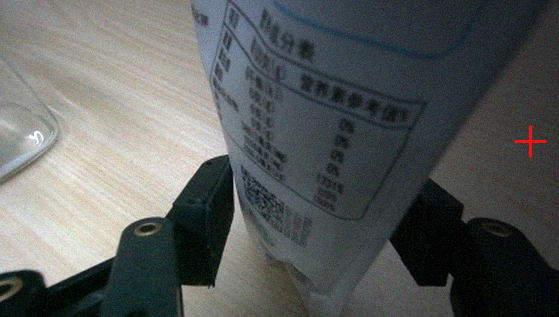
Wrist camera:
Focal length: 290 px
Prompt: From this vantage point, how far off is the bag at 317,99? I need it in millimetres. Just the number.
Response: 41

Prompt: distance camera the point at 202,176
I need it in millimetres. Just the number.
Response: 83

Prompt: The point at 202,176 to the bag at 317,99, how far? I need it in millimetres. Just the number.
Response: 52

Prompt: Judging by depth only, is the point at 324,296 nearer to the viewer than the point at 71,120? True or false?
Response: True.

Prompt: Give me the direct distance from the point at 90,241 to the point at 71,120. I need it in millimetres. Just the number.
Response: 91

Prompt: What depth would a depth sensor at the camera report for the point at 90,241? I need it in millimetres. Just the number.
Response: 138

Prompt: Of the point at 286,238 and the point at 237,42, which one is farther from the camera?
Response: point at 286,238

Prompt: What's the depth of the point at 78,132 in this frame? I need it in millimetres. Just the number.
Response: 179

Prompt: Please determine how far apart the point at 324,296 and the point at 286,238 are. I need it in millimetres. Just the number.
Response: 23

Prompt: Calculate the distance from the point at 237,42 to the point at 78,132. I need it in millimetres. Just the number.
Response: 178

